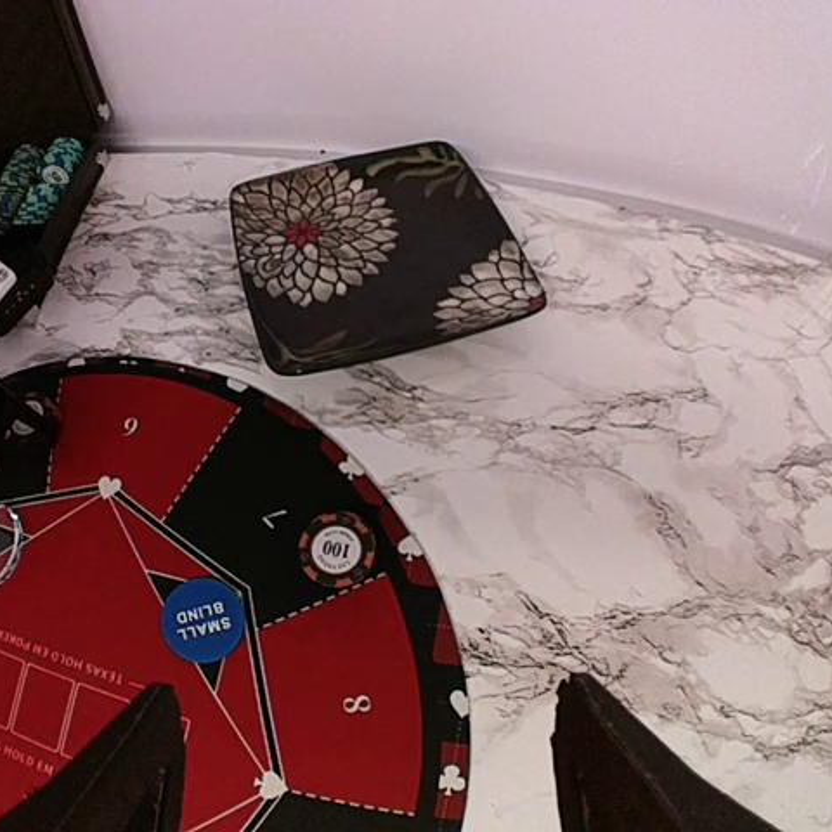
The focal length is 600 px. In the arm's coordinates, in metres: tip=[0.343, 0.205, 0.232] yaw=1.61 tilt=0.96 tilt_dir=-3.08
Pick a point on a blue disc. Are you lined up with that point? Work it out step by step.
Blue disc: pixel (201, 614)
Going straight down, the gripper lands at: (383, 716)
Gap right in the image ≈ -0.100 m
Gap up in the image ≈ 0.055 m
Image right, in the arm's axes = (cos(yaw), sin(yaw)) = (cos(1.61), sin(1.61)) = (-0.039, 0.999)
Image up, in the arm's axes = (-sin(yaw), cos(yaw)) = (-0.999, -0.039)
Move = gap right × image right + gap up × image up = -0.100 × (-0.039, 0.999) + 0.055 × (-0.999, -0.039) = (-0.051, -0.102) m
Goal = tip + move = (0.343, 0.205) + (-0.051, -0.102) = (0.292, 0.103) m
Length of the move = √((-0.051)² + (-0.102)²) = 0.114 m
Lined up (within 0.02 m)? 0.114 ≥ 0.02, so no
